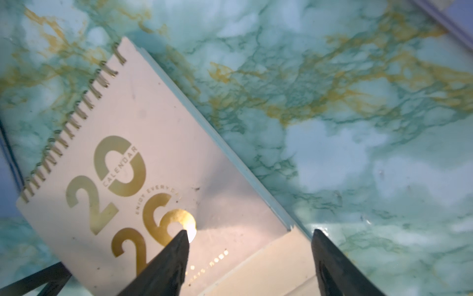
Question: Tell me whether the jaws would still fall short of the beige calendar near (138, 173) once pushed 10 mm along their axis. Return a boolean.
Answer: true

Question: Check whether the beige calendar lies right of the TCP. Return a boolean.
Answer: false

